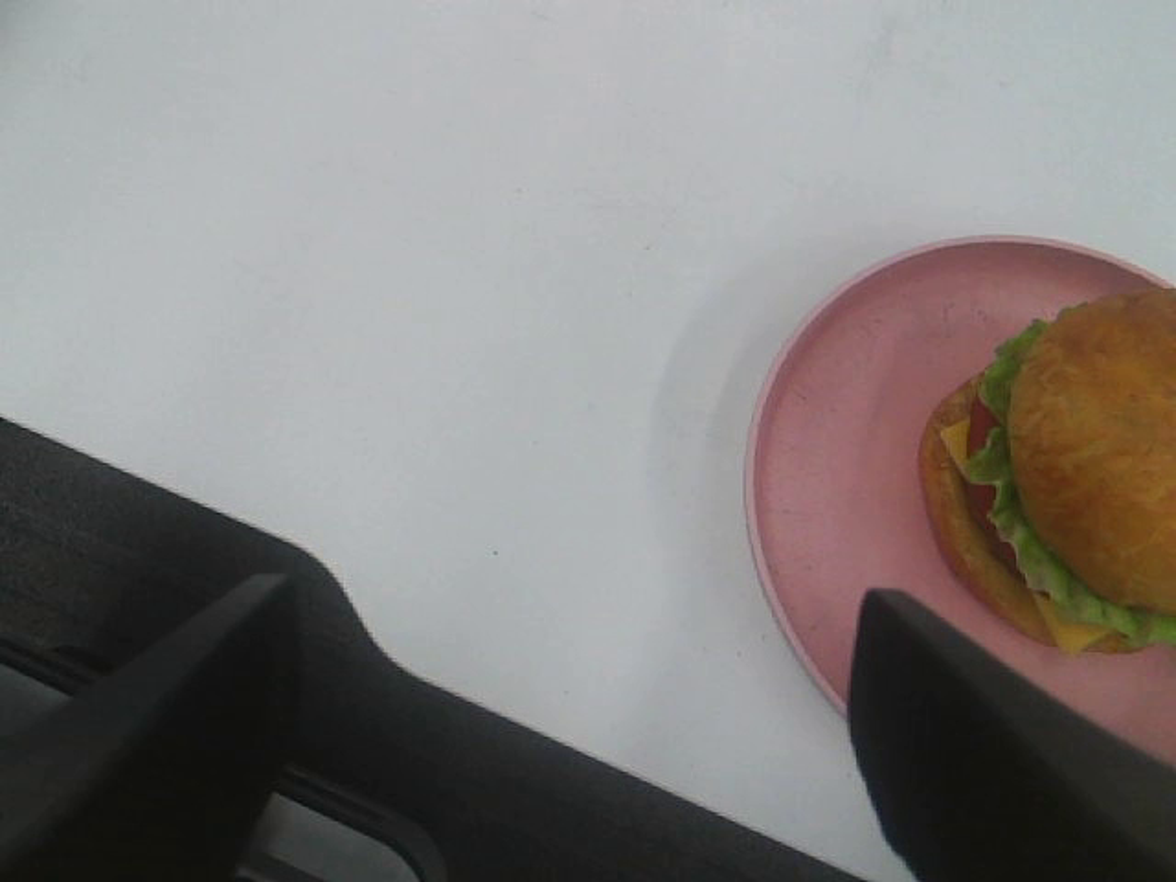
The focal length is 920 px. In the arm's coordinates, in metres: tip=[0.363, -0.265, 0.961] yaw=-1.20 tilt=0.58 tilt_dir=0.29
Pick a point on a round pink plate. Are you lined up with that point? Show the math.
Round pink plate: pixel (855, 443)
Going straight down, the gripper lands at: (545, 619)
Error right in the image ≈ 0.115 m
Error up in the image ≈ 0.063 m
Image right, in the arm's axes = (cos(yaw), sin(yaw)) = (cos(-1.20), sin(-1.20)) = (0.362, -0.932)
Image up, in the arm's axes = (-sin(yaw), cos(yaw)) = (0.932, 0.362)
Move = error right · image right + error up · image up = 0.115 · (0.362, -0.932) + 0.063 · (0.932, 0.362) = (0.100, -0.084) m
Goal = tip + move = (0.363, -0.265) + (0.100, -0.084) = (0.463, -0.349) m
Distance to move = √(0.100² + (-0.084)²) = 0.131 m
Lined up (within 0.02 m)? 0.131 ≥ 0.02, so no
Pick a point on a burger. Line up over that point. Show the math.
Burger: pixel (1075, 469)
Going straight down, the gripper lands at: (545, 619)
Error right in the image ≈ 0.147 m
Error up in the image ≈ 0.042 m
Image right, in the arm's axes = (cos(yaw), sin(yaw)) = (cos(-1.20), sin(-1.20)) = (0.362, -0.932)
Image up, in the arm's axes = (-sin(yaw), cos(yaw)) = (0.932, 0.362)
Move = error right · image right + error up · image up = 0.147 · (0.362, -0.932) + 0.042 · (0.932, 0.362) = (0.092, -0.122) m
Goal = tip + move = (0.363, -0.265) + (0.092, -0.122) = (0.455, -0.387) m
Distance to move = √(0.092² + (-0.122)²) = 0.153 m
Lined up to begin with (within 0.02 m)? 0.153 ≥ 0.02, so no
